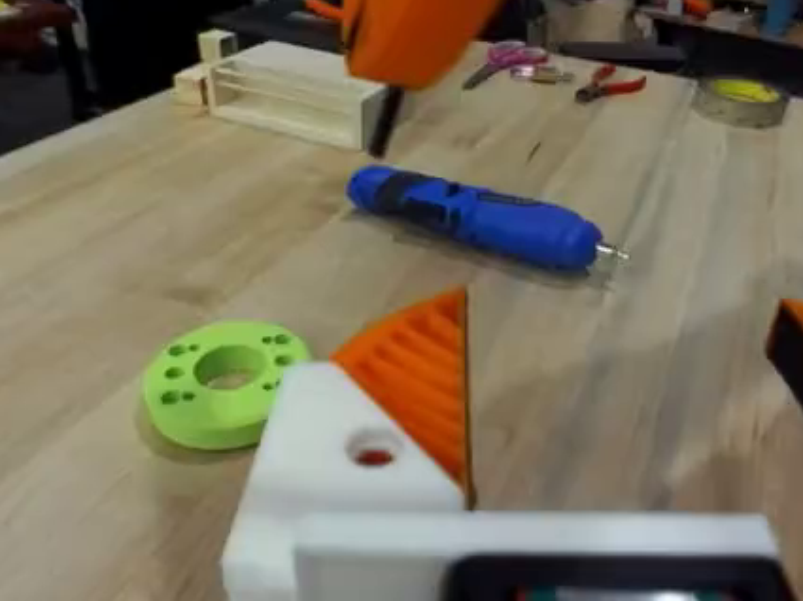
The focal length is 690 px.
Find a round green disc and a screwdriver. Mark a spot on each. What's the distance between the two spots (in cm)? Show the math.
Round green disc: at (210, 384), depth ≈ 39.0 cm
Screwdriver: at (526, 229), depth ≈ 49.7 cm
Difference across the image ≈ 21.1 cm
Depth difference = 49.7 - 39.0 = 10.7 cm
Total distance = sqrt(difference across the image^2 + depth difference^2) = sqrt(21.1^2 + 10.7^2) = 23.7 cm
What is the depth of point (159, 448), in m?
0.353
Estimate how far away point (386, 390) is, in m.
0.152
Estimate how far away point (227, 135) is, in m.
0.688
